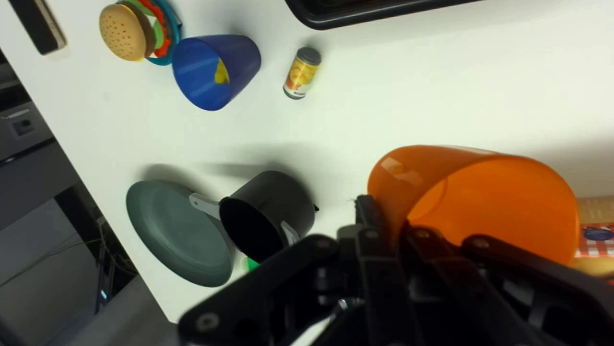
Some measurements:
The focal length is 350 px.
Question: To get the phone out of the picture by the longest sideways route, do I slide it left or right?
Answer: Right.

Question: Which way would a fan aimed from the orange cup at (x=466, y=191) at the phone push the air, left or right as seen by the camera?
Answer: Left.

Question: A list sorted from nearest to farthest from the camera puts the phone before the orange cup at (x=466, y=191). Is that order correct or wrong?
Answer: Wrong.

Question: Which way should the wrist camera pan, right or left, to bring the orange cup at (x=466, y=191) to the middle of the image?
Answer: Right.

